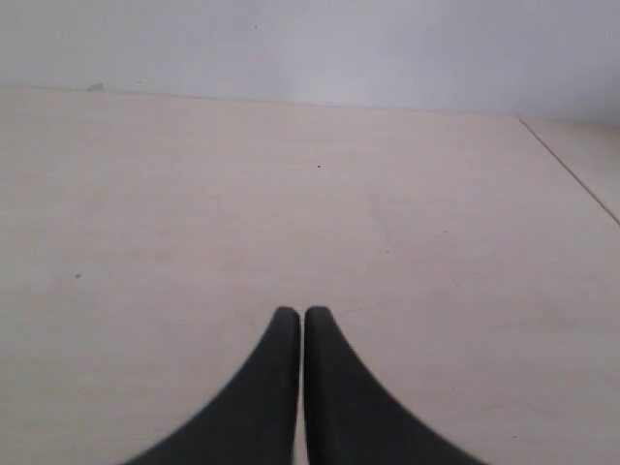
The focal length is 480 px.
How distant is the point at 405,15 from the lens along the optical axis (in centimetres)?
59.4

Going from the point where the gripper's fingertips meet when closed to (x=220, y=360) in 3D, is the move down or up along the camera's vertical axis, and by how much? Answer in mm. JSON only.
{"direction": "down", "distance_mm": 62}

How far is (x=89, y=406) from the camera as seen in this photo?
0.27 meters

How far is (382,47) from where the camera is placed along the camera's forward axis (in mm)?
617

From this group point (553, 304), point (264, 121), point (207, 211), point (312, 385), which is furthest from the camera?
point (264, 121)

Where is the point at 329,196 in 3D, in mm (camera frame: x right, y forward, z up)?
(21, 476, 17)

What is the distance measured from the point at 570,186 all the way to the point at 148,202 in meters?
0.45

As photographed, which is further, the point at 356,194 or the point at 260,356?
the point at 356,194

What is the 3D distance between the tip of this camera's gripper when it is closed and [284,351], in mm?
29

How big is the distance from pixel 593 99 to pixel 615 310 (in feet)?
1.36

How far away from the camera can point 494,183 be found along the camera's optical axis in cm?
53.4

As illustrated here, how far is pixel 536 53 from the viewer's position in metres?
0.64

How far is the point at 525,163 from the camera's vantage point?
0.58 metres

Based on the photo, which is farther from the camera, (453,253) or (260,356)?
(453,253)

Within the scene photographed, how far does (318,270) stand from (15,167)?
31.4 cm

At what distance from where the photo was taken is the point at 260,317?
0.34m

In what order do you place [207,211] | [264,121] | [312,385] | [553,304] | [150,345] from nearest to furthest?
[312,385] < [150,345] < [553,304] < [207,211] < [264,121]

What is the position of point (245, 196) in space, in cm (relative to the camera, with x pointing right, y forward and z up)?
(-6.1, 46.1, 1.7)

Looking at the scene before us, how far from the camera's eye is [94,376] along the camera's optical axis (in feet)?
0.95

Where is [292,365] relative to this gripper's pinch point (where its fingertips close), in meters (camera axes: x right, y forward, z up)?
(-0.002, -0.033, 0.004)

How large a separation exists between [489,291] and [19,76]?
60.8cm

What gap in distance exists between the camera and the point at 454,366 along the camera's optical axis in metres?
0.32

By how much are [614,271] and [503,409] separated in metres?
0.21

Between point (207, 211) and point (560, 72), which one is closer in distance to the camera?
point (207, 211)

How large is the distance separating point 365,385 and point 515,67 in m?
0.67

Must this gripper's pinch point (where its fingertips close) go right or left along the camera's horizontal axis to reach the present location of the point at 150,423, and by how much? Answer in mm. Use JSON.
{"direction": "left", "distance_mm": 87}

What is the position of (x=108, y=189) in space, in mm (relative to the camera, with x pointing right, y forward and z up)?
(-186, 448, 23)
